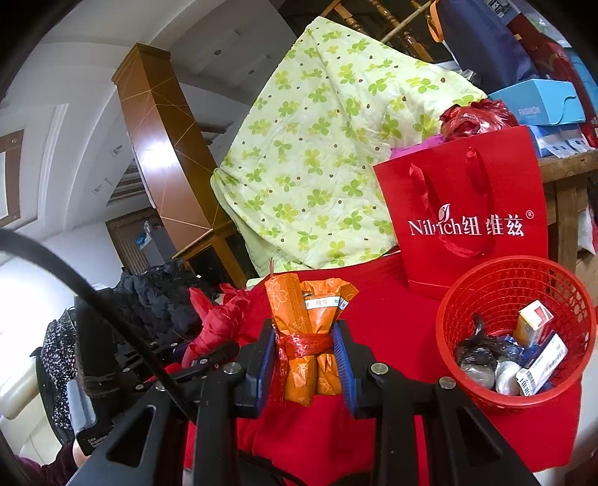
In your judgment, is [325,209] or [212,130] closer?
[325,209]

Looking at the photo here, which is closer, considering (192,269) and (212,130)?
(192,269)

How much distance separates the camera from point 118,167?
7.931 ft

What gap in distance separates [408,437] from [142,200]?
5.315m

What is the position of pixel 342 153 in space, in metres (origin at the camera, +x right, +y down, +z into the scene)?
(0.202, -0.561, 1.066)

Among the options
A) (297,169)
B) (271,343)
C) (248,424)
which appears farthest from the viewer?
(297,169)

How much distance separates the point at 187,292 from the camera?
1.064 m

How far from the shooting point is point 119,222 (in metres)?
3.485

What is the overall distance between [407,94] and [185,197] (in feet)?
4.102

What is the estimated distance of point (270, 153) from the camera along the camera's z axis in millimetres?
1190

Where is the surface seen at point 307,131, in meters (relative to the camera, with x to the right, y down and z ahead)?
(0.023, -0.702, 1.082)

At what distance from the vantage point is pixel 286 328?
0.344 feet

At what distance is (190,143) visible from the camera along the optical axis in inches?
49.44

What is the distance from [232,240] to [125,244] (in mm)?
3755

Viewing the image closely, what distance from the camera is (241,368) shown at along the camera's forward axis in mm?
77

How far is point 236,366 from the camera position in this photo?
0.258ft

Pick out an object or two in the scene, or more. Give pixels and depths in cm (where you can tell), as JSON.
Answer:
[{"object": "red mesh basket", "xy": [561, 277]}, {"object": "red paper bag", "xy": [467, 194], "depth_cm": 30.1}]

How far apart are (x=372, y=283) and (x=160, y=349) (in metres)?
0.645
